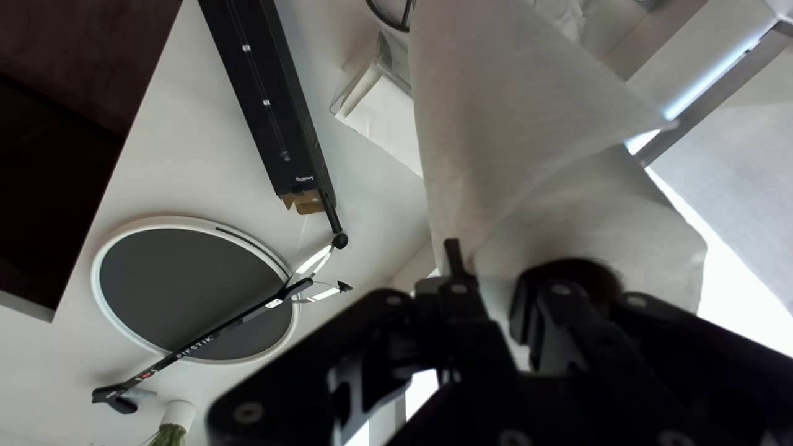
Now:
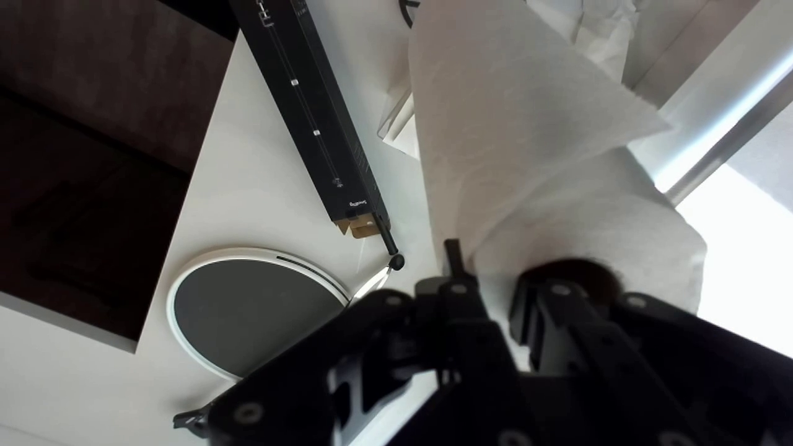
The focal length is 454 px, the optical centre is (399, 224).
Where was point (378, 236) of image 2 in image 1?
[322, 214]
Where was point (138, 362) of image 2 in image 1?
[56, 332]
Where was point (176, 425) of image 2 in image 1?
[95, 399]
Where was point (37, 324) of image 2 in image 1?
out of view
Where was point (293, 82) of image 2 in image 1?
[245, 47]
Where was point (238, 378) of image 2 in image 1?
[166, 351]
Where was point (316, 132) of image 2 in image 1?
[265, 102]
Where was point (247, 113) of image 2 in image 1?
[192, 75]
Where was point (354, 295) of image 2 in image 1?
[295, 271]
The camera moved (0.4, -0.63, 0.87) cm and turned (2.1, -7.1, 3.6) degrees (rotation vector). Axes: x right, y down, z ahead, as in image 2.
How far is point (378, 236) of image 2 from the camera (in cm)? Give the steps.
In image 1: (322, 214)
Lens distortion: small
With the camera's turn undone = (322, 214) rotated by (-2.1, 7.1, -3.6) degrees = (379, 234)
Parallax in y = 234 - 236 = -2 px, too small to triangulate
Estimated depth ≈ 92.5 cm
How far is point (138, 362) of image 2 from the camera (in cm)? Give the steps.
In image 1: (56, 332)
Lens distortion: small
With the camera's turn undone = (56, 332) rotated by (-2.1, 7.1, -3.6) degrees = (142, 359)
Parallax in x = 142 - 138 = 4 px, too small to triangulate
Estimated depth ≈ 119.0 cm
